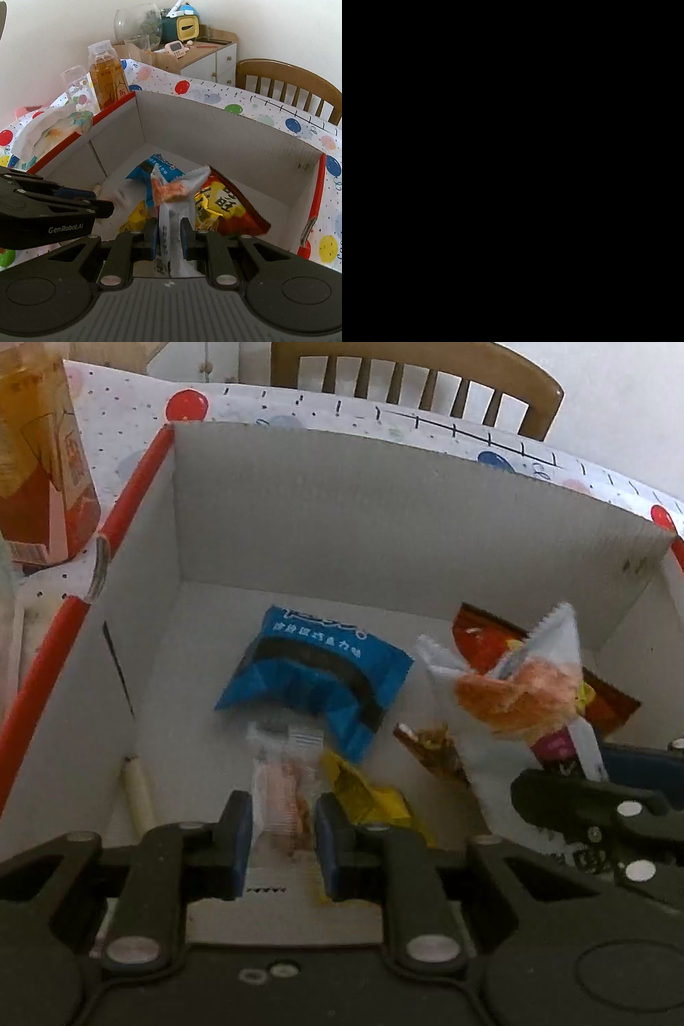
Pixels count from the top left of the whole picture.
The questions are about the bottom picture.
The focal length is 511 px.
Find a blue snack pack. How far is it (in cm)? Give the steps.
Location: (317, 679)
Edges: (244, 652), (390, 708)
Span in the image = sqrt((390 - 244)**2 + (708 - 652)**2) = 156 px
Actual span ~ 7.1 cm
Depth = focal length * actual span / span in the image = 511 * 7.1 / 156 = 23.3 cm
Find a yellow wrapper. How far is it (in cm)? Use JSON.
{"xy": [365, 794], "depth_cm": 18.6}
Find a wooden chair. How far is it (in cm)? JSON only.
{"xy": [421, 344], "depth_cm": 60.4}
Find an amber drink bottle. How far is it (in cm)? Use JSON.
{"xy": [24, 427], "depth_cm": 21.5}
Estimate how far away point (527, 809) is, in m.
0.148
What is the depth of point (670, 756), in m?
0.135
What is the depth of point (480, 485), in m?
0.216
